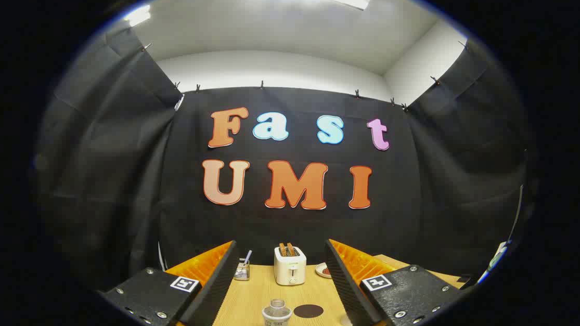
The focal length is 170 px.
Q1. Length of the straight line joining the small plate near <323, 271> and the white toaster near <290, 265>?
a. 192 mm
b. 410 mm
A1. a

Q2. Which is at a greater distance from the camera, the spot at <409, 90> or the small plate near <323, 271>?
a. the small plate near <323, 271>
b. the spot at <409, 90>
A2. b

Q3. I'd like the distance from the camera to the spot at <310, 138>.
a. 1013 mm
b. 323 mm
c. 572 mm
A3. a

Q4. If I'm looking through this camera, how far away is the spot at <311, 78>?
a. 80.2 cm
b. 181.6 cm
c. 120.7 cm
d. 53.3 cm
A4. b

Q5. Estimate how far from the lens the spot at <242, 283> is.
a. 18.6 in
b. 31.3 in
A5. a

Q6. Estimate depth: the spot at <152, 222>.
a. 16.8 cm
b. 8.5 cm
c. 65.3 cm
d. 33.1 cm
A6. c

